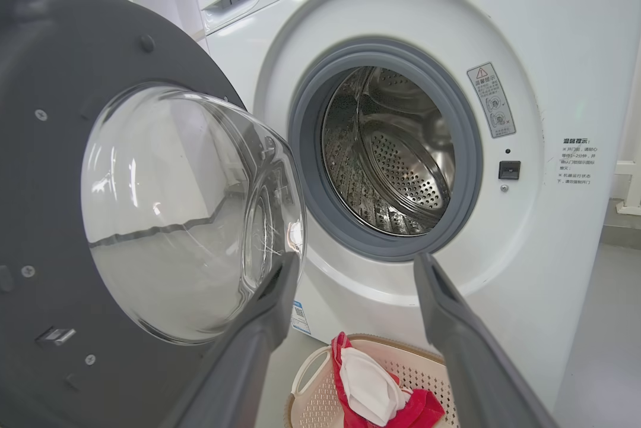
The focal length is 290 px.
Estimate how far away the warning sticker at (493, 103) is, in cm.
31.4
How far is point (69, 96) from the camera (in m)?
0.199
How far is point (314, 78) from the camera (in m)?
0.427
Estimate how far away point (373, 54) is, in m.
0.361
